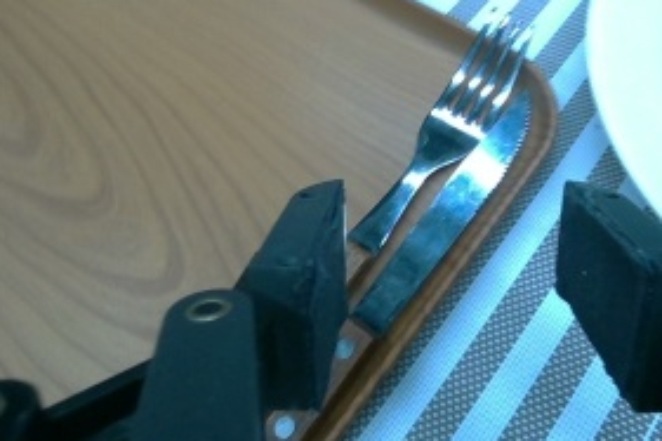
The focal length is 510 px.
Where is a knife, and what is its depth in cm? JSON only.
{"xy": [474, 182], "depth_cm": 18.4}
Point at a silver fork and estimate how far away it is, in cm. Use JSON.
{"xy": [469, 102], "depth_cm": 19.8}
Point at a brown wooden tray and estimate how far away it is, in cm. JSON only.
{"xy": [168, 71], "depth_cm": 22.3}
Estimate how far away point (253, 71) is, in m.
0.219
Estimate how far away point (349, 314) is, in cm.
16.7
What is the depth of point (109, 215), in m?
0.194
